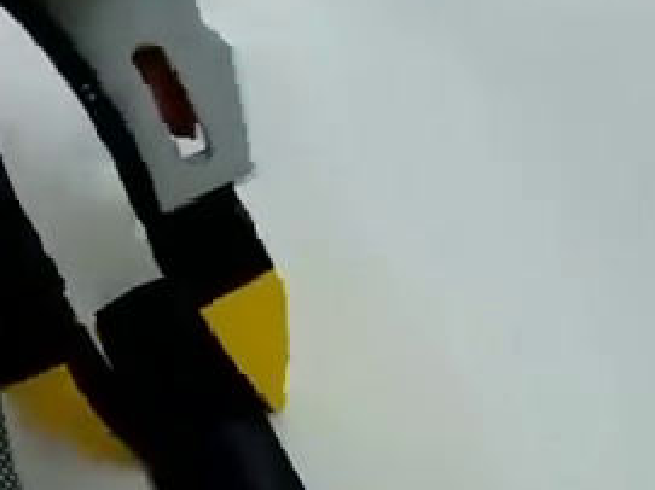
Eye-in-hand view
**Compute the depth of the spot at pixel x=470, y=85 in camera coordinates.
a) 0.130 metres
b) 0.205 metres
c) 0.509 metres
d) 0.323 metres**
b)

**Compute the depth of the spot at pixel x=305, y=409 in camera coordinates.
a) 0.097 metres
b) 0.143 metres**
b)

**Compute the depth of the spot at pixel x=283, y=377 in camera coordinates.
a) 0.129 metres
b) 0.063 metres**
a)

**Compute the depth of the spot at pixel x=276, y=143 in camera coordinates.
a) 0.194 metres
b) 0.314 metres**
a)

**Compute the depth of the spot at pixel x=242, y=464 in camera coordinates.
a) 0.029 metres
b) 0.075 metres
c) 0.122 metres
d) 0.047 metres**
c)

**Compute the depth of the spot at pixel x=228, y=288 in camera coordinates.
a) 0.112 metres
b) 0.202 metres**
a)

